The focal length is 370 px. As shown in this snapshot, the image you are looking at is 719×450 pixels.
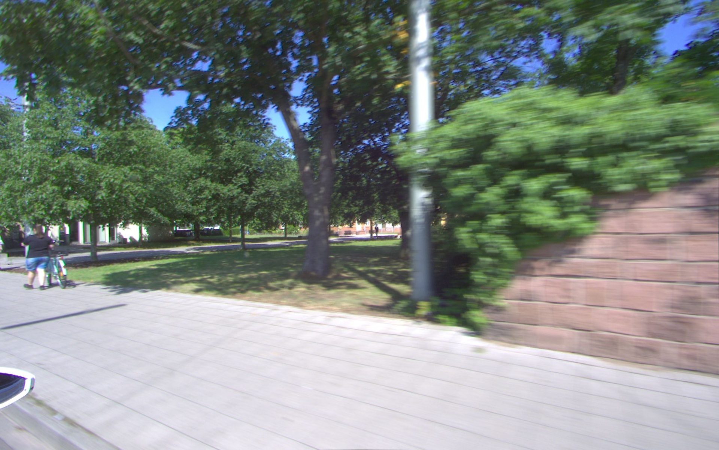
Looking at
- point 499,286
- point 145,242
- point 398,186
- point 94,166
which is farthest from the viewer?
point 145,242

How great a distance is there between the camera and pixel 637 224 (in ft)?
10.7

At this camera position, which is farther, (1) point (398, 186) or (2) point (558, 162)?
(1) point (398, 186)

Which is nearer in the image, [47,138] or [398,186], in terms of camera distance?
[398,186]

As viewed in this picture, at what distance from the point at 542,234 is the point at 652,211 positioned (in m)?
0.89

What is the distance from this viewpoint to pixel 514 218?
3.71 meters

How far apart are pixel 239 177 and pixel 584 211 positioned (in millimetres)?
20502

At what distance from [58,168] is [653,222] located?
57.6 ft

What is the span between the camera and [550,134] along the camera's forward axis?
3.42m

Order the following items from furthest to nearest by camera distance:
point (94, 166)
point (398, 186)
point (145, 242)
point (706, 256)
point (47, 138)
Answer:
point (145, 242), point (94, 166), point (47, 138), point (398, 186), point (706, 256)

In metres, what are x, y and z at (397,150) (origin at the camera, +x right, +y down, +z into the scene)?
(0.40, -0.84, 3.98)

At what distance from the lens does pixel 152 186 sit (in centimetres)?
1673

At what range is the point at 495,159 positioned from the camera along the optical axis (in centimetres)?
364

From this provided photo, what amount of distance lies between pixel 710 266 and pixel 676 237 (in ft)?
1.04

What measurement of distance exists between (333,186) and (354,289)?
8.50m

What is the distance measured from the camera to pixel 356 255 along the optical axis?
17.1m

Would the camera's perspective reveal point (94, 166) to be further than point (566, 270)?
Yes

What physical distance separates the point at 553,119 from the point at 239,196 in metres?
19.9

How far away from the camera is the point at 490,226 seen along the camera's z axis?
3.64 metres

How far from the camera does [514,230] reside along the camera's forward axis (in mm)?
3676

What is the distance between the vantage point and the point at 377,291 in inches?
292

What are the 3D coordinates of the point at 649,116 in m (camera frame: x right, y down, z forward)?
(3.69, -1.40, 4.68)

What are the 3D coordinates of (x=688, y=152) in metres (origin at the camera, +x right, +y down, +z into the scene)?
(2.74, -0.64, 3.07)
